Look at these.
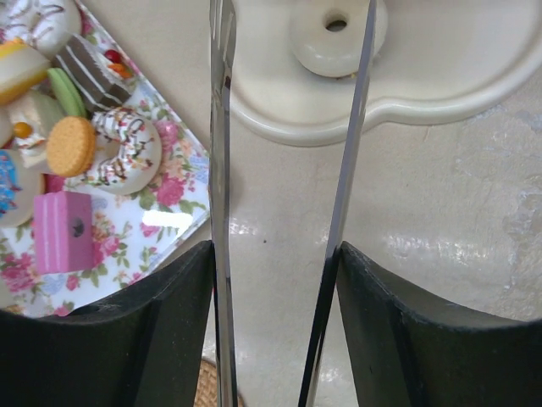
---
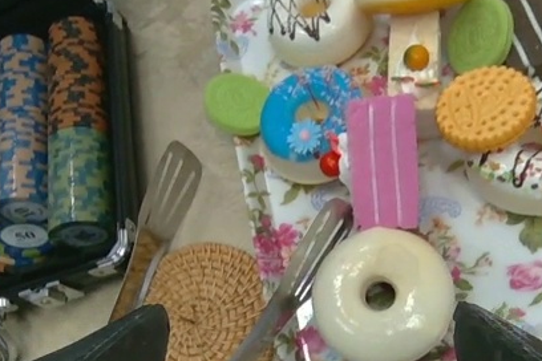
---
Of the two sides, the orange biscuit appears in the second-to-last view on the left.
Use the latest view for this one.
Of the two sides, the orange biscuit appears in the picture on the right.
